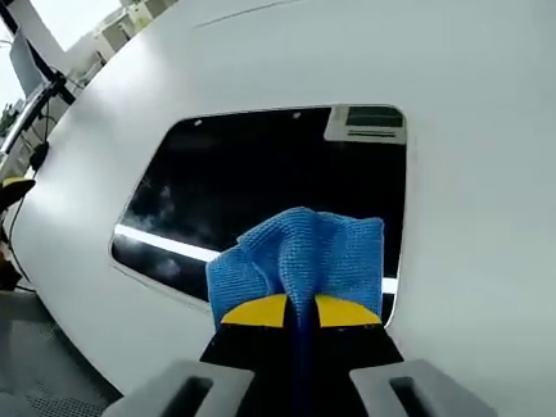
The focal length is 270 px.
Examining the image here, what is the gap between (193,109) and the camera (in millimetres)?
278

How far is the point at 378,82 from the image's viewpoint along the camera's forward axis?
0.202 metres

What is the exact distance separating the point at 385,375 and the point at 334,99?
20.4cm

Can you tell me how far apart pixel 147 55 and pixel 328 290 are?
2.099ft

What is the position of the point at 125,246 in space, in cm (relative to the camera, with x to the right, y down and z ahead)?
(-13.1, 3.7, 20.5)

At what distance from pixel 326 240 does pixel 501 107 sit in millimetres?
181

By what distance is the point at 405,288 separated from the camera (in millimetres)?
125

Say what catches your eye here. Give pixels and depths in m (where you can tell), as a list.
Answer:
- mirror (258, 185)
- cloth (297, 255): 0.117 m

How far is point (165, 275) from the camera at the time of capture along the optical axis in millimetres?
177

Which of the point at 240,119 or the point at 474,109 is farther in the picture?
the point at 240,119

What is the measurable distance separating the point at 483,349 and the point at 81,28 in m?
5.785

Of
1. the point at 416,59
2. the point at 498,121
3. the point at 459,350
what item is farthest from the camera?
the point at 416,59

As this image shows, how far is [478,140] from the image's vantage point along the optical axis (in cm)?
14.6

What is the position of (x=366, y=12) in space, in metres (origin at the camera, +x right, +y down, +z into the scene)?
(0.119, -0.260, 0.277)

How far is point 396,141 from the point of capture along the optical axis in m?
0.162

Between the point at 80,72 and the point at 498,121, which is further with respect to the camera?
the point at 80,72

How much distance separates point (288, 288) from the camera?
0.374 ft

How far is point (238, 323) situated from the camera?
0.293ft
